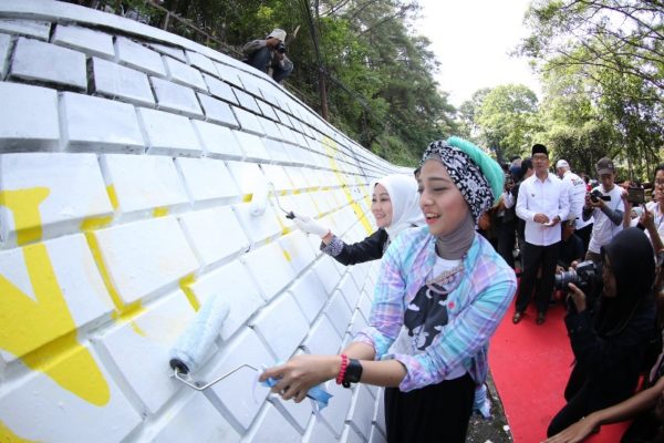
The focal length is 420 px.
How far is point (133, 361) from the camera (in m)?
0.84
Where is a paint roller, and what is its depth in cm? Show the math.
Position in the image: (203, 344)
Edges: (182, 333), (327, 404)
Size in the image = √((327 − 182)² + (404 − 333)²) = 161 px
Actual size ≈ 35.8 cm
Depth = focal length × actual size ÷ size in the image = 420 × 35.8 ÷ 161 = 93.4 cm
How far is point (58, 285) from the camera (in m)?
0.80
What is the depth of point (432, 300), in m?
1.33
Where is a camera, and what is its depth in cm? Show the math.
Position in the image: (579, 276)
Edges: (556, 284), (601, 269)
Size in the image = √((601 − 556)² + (284 − 269)²) = 47 px
Actual size ≈ 22.9 cm
Depth = focal length × actual size ÷ size in the image = 420 × 22.9 ÷ 47 = 204.6 cm
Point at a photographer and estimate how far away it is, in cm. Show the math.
Position in the image: (609, 328)
Edges: (558, 432), (637, 230)
Size in the image = √((637 − 558)² + (432 − 230)²) = 217 px
Actual size ≈ 93.2 cm
Depth = focal length × actual size ÷ size in the image = 420 × 93.2 ÷ 217 = 180.4 cm
